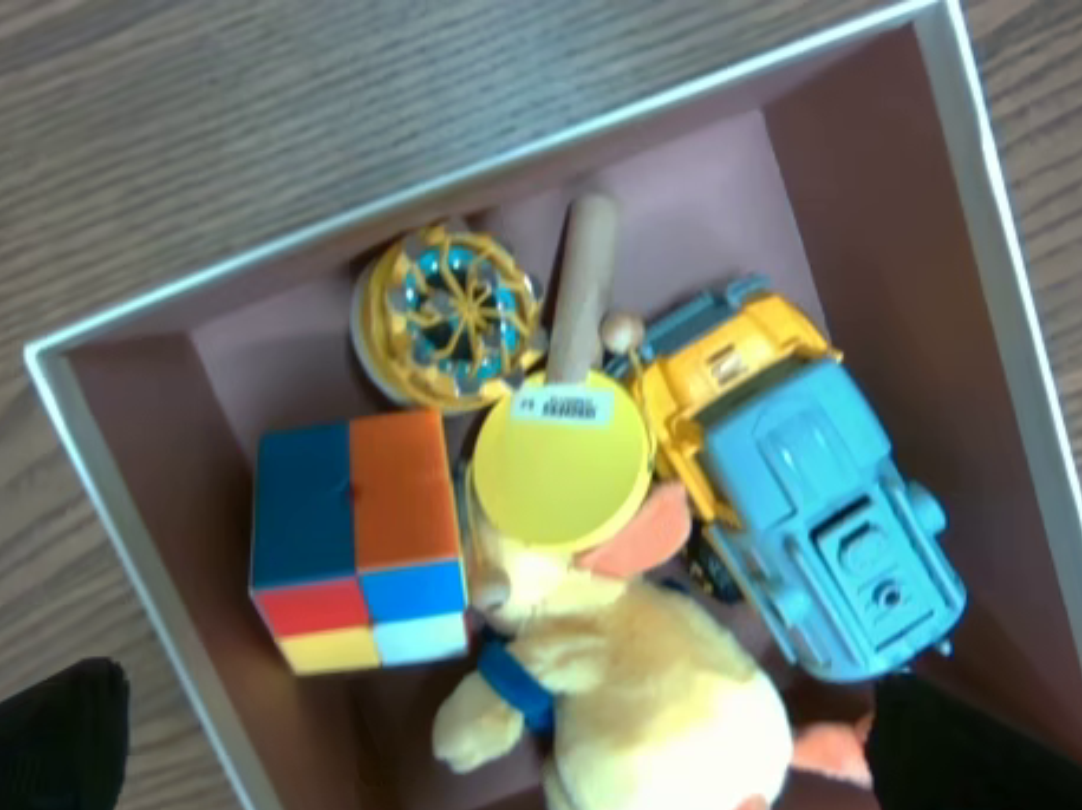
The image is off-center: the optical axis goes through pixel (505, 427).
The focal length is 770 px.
Give three numbers, x, y, z, in millimeters: the position of the toy truck relative to the camera, with axes x forward, y left, z up. -> (182, -74, -28)
